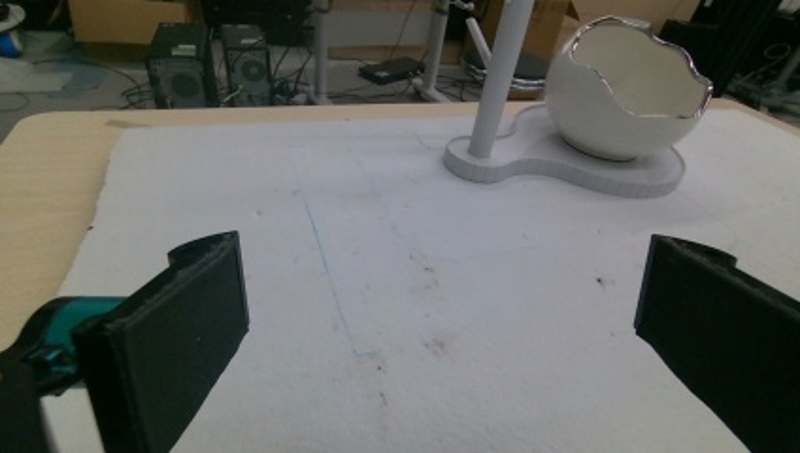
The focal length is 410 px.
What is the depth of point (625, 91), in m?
0.415
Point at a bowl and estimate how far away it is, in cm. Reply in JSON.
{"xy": [629, 65], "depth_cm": 39.8}
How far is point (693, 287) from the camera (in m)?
0.076
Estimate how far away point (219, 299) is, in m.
0.076
